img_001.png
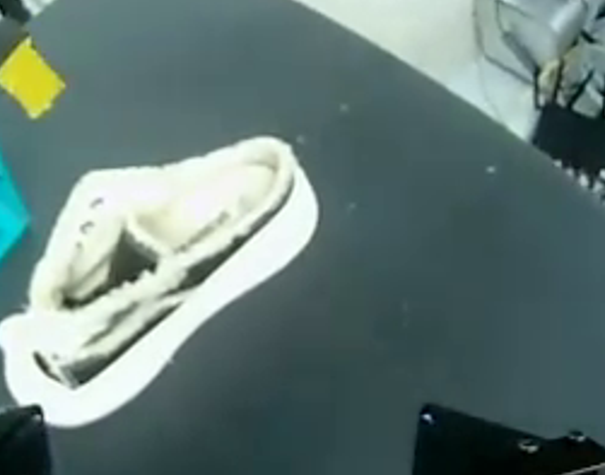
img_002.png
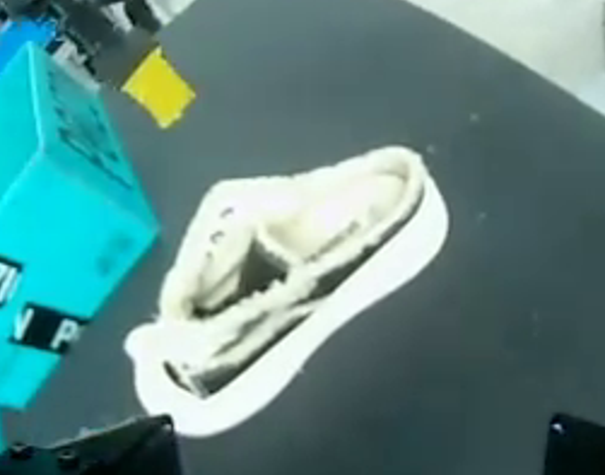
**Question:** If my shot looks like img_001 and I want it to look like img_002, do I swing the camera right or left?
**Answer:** left

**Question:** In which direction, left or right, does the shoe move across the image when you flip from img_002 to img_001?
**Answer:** left

